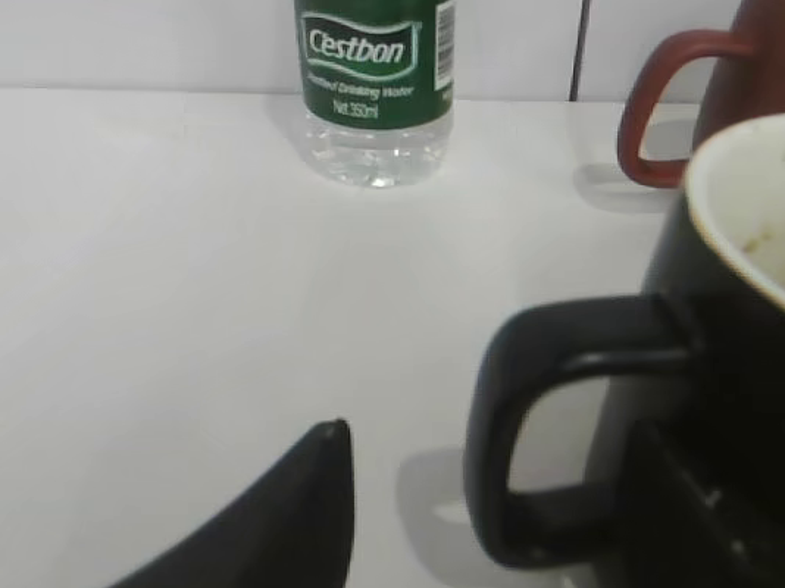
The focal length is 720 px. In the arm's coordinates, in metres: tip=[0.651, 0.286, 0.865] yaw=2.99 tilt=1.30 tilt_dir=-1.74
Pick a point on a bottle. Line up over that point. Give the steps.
Bottle: at (374, 9)
Where the gripper would land: (484, 468)
Offset right in the picture ≈ -0.036 m
Offset up in the picture ≈ 0.170 m
Picture right, in the arm's axes = (cos(yaw), sin(yaw)) = (cos(2.99), sin(2.99)) = (-0.989, 0.151)
Picture up, in the arm's axes = (-sin(yaw), cos(yaw)) = (-0.151, -0.989)
Move = offset right * picture right + offset up * picture up = -0.036 * (-0.989, 0.151) + 0.170 * (-0.151, -0.989) = (0.010, -0.174) m
New position = tip + move = (0.651, 0.286) + (0.010, -0.174) = (0.661, 0.112) m
Distance to move = sqrt(0.010^2 + (-0.174)^2) = 0.174 m
Lined up before the move (within 0.02 m)? 0.174 >= 0.02, so no
